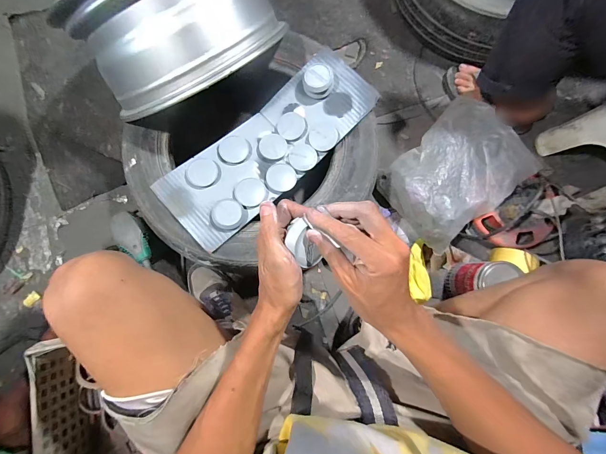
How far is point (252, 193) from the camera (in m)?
0.590
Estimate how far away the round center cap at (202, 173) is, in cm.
59.4
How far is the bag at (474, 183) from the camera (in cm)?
69.2
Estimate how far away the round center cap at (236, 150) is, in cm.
61.9
